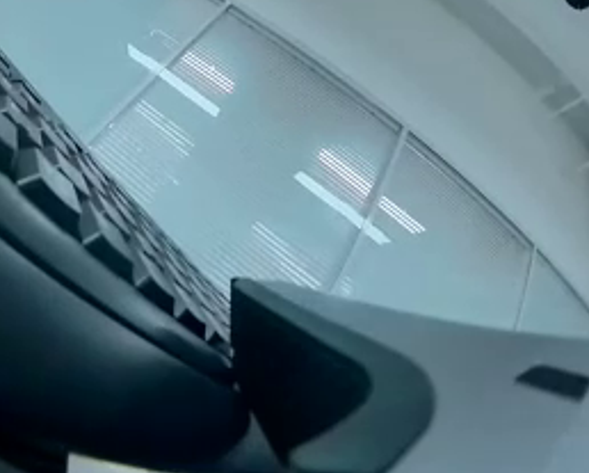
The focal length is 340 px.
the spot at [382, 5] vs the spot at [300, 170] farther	The spot at [382, 5]
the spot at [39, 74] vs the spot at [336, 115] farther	The spot at [336, 115]
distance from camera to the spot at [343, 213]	1.46 m
